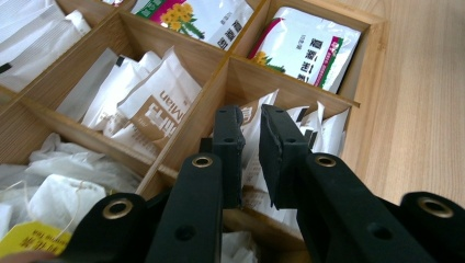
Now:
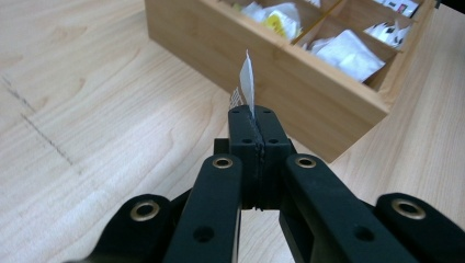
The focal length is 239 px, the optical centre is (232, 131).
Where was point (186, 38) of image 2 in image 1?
out of view
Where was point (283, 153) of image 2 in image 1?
on the gripper
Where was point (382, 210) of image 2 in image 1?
on the gripper
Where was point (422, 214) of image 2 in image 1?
on the gripper
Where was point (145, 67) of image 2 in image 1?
out of view
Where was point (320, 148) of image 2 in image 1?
out of view
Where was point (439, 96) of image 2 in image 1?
[416, 156]
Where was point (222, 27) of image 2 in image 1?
out of view
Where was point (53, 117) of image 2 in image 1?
out of view
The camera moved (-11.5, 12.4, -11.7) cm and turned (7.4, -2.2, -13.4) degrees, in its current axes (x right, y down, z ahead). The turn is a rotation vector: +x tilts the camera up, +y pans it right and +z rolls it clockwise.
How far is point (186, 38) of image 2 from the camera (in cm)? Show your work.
In image 1: out of view, so can't triangulate
Depth by eye: about 22.4 cm
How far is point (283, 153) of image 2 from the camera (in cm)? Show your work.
In image 1: it moves with the camera, so can't triangulate
Depth by eye: about 7.9 cm
